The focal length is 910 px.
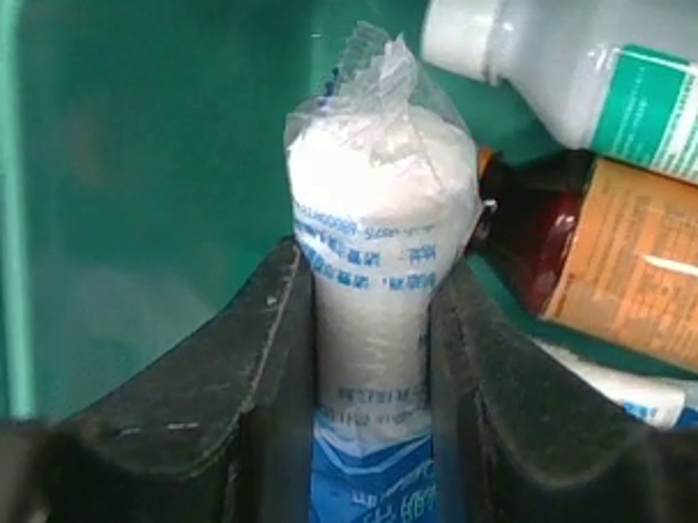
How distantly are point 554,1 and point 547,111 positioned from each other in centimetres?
2.5

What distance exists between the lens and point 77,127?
0.529 ft

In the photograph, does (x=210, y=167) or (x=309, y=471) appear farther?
(x=210, y=167)

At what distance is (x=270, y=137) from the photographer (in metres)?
0.239

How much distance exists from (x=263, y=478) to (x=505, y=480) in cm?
3.2

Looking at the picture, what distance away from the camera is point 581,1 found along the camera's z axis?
0.610ft

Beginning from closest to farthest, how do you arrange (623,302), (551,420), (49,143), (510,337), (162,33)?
(551,420)
(510,337)
(49,143)
(162,33)
(623,302)

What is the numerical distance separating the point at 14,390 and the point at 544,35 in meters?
0.129

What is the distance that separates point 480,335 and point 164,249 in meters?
0.109

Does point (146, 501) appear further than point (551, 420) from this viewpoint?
No

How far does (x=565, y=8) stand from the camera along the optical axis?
18.8 centimetres

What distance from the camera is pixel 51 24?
0.147 metres

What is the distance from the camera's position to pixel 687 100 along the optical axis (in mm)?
182

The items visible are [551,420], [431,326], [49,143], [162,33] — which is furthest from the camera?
[162,33]

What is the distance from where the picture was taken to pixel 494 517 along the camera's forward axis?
0.248ft

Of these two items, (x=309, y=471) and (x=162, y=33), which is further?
(x=162, y=33)

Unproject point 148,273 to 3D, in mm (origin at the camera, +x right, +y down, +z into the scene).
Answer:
(-42, 2, 196)

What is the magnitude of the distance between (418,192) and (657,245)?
10.0 cm

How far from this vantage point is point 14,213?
151mm

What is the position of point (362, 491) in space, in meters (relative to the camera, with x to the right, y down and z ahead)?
(0.002, 0.035, 0.145)

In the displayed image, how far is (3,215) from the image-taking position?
0.159m

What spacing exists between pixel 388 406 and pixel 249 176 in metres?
0.111

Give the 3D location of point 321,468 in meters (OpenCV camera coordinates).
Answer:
(-0.004, 0.032, 0.146)
